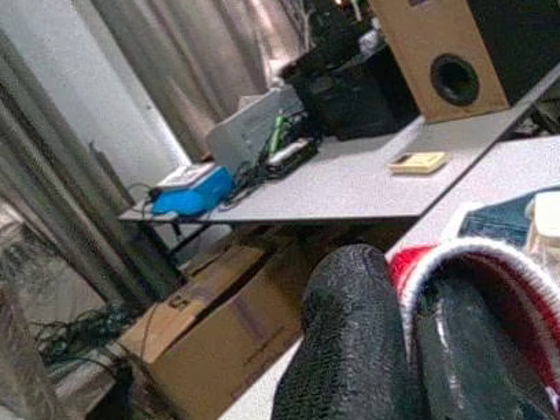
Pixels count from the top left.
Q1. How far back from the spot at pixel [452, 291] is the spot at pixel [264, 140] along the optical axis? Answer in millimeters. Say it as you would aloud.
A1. one thousand five hundred nineteen millimetres

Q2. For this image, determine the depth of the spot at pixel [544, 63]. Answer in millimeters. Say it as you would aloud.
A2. one thousand forty-two millimetres

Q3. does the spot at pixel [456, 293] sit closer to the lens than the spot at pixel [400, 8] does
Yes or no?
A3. yes

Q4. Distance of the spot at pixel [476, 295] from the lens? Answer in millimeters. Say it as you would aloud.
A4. seventy-one millimetres

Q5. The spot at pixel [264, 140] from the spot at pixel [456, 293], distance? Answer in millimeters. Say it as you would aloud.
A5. one thousand five hundred thirty-five millimetres

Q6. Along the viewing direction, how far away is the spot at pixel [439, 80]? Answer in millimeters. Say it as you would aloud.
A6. one thousand one hundred millimetres

